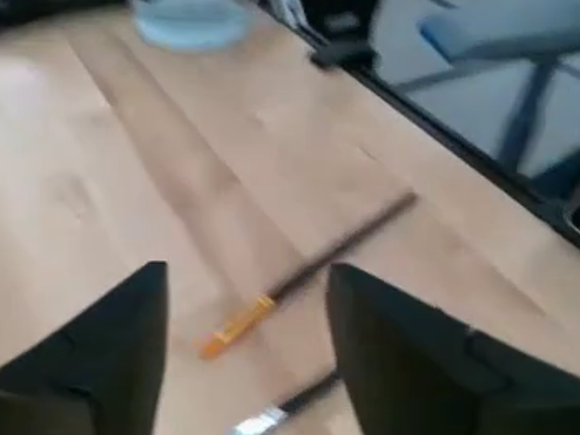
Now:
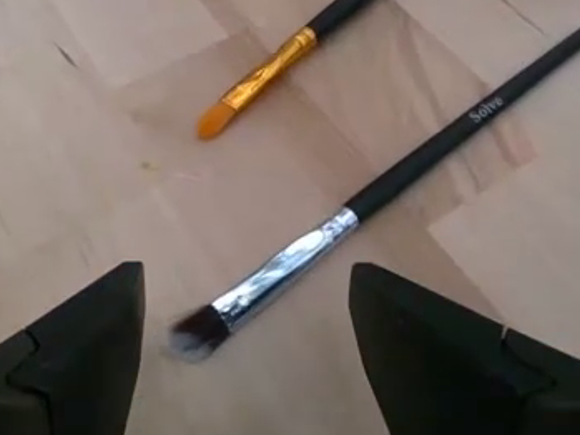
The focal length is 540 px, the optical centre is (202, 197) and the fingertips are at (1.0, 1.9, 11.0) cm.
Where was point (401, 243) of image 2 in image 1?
[310, 431]
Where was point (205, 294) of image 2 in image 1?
out of view
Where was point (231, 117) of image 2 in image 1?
[223, 348]
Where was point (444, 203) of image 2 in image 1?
[337, 409]
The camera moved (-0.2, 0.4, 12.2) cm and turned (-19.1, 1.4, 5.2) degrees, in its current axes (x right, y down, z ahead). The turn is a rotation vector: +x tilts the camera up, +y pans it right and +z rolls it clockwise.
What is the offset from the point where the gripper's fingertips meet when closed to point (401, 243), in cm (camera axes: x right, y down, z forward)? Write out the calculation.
Same point in image 1: (310, 431)
Lens distortion: small
With the camera's turn undone = (310, 431) rotated by (19.1, -1.4, -5.2) degrees = (300, 228)
Disparity in x = 300 - 401 = -101 px
Pixels from centre = 300 - 202 = 98 px
Depth = (focal length × move right - pixels from centre × move ahead) / disparity = (540 × (-0.2) - 98 × 12.2) / (-101) = (-108 - 1195.6) / (-101) = -1303.6 / (-101) = 12.9 cm
Right of the camera = (x - centre x) × depth / focal length = (401 - 202) × 12.9 / 540 = 4.8 cm
Down from the camera = (y - centre y) × depth / focal length = (243 - 197) × 12.9 / 540 = 1.1 cm
Offset = (right, down, depth) - fingertips = (4.8, 1.1, 12.9) - (1.0, 1.9, 11.0) = (3.8, -0.8, 1.9) cm
Between the fingers? no
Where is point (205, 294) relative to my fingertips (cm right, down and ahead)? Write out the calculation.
Same point in image 1: out of view, so can't triangulate
Estimated depth ≈ 12.6 cm
Right of the camera = (x - centre x) × depth / focal length = (205 - 202) × 12.6 / 540 = 0.1 cm
Down from the camera = (y - centre y) × depth / focal length = (294 - 197) × 12.6 / 540 = 2.3 cm
Offset = (right, down, depth) - fingertips = (0.1, 2.3, 12.6) - (1.0, 1.9, 11.0) = (-0.9, 0.4, 1.6) cm
Between the fingers? maybe
